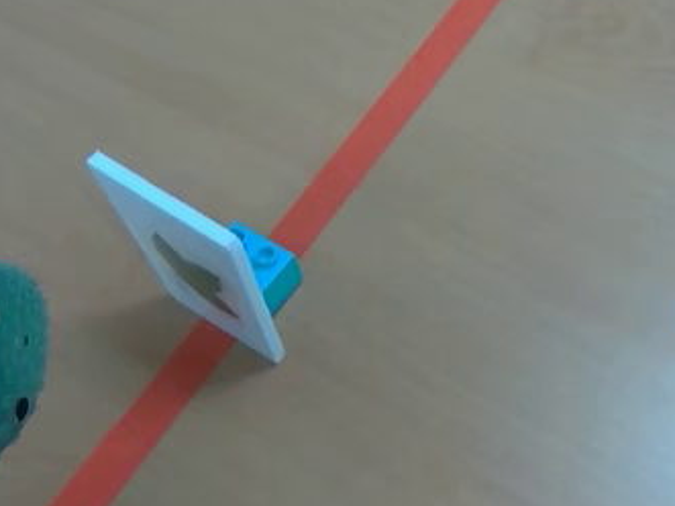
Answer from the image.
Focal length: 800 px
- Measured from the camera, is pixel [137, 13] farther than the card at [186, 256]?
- yes
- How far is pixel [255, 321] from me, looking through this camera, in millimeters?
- Roughly 308 mm from the viewpoint.
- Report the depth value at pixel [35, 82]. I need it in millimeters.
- Looks like 451 mm.
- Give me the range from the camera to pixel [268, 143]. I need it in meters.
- Its depth is about 0.401 m.
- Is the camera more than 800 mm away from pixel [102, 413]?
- no
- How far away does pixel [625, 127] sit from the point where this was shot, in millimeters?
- It's about 363 mm away.
